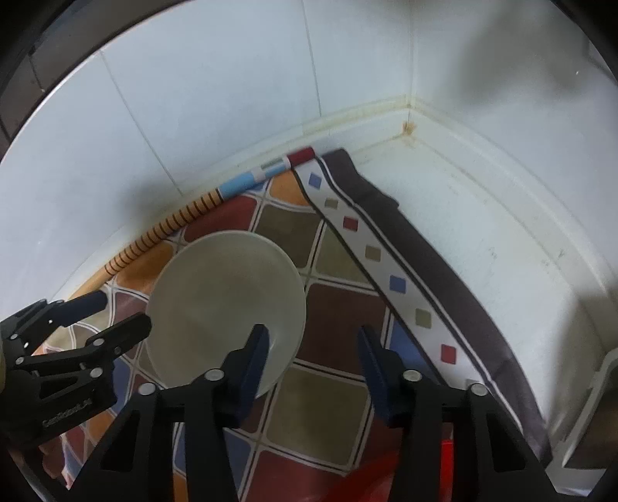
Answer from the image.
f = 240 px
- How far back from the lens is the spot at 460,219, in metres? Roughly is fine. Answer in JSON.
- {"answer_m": 0.21}
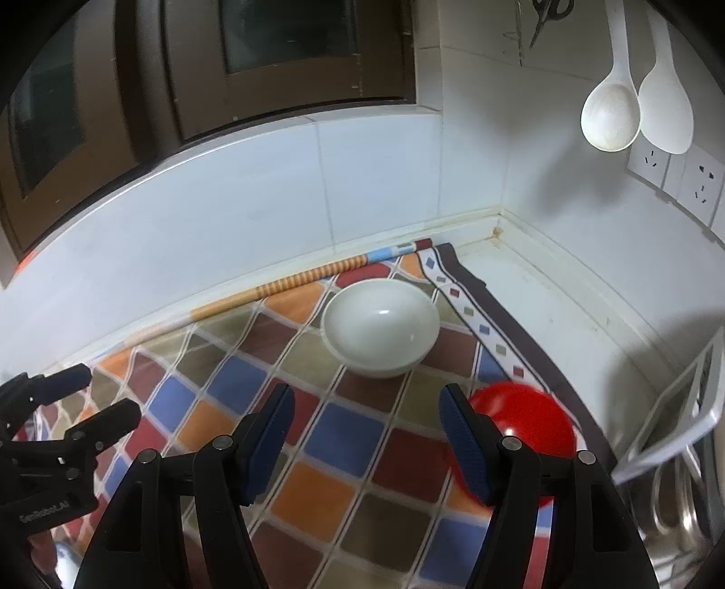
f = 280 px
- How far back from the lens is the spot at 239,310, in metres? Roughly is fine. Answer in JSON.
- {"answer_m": 0.35}
